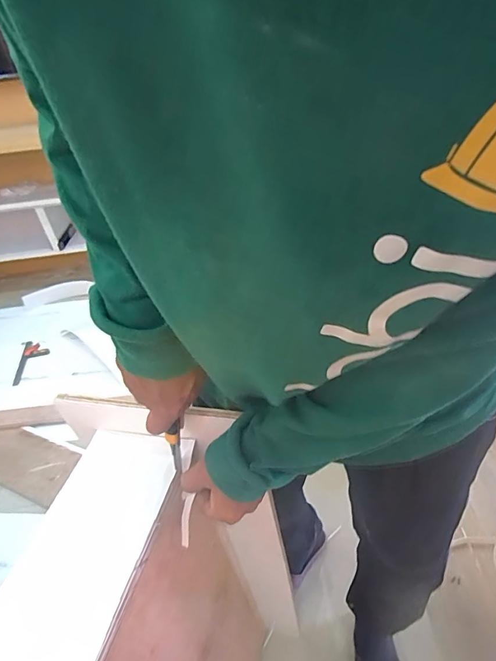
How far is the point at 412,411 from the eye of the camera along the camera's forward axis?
0.29 meters

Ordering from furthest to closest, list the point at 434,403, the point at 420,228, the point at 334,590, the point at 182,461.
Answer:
the point at 334,590 → the point at 182,461 → the point at 434,403 → the point at 420,228

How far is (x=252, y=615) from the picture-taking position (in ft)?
2.52

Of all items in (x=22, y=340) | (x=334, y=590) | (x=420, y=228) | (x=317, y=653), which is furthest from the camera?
(x=22, y=340)

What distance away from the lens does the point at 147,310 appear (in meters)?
0.34

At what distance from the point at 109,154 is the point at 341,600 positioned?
3.391 ft

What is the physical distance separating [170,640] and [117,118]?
0.51 metres

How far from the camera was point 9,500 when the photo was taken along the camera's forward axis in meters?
1.26

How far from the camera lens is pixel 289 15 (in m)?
0.14

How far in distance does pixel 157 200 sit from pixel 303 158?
0.268 feet

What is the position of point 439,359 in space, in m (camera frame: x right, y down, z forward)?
(0.123, 0.019, 0.267)

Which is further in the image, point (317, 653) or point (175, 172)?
point (317, 653)

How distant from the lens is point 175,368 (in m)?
0.36

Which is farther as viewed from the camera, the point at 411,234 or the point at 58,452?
the point at 58,452

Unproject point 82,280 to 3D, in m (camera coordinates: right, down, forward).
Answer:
(-0.826, -0.239, 2.297)

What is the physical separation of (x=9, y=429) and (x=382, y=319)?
5.172 ft

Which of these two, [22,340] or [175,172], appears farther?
[22,340]

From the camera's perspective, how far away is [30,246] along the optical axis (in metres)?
2.14

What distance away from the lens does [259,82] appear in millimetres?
153

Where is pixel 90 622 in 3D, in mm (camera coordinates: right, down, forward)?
(-135, 252, 358)

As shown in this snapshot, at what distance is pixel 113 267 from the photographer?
0.34 metres

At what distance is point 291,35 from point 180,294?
145mm

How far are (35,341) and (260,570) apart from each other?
160.6cm
